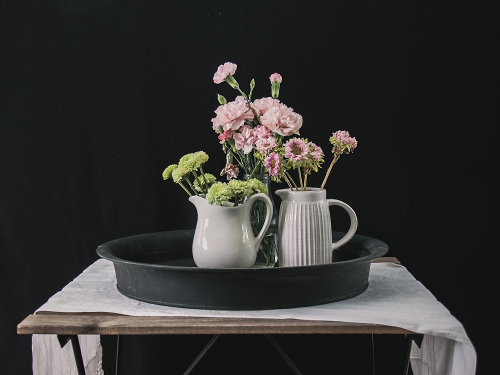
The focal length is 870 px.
Which lies at a shorter distance from the camera: the clear glass vase located at <258, 222> or the wooden tabletop? Answer: the wooden tabletop
Find the real distance, not the image one, between the black oval tray located at <234, 287> and the wooden tabletop located at <188, 323>. Answer: ~9 centimetres
Measure the straight-line distance from the pink carnation located at <232, 115> to the clear glass vase located at <258, 222>. Answer: ~19 centimetres
The spot at <422, 256> or the black oval tray, farther from camera? Answer: the spot at <422, 256>
Which one is deeper in the image, the white ceramic pitcher located at <227, 233> or the spot at <359, 157>? Answer: the spot at <359, 157>
Is the spot at <53, 181> nearer the camera than the spot at <220, 311> is? Answer: no
How far from the camera would you say the pink carnation located at <232, 115> is? Answer: ~142 centimetres
How far from the spot at <422, 256> is the white ceramic pitcher located at <227, 233>? Answer: ~59 centimetres
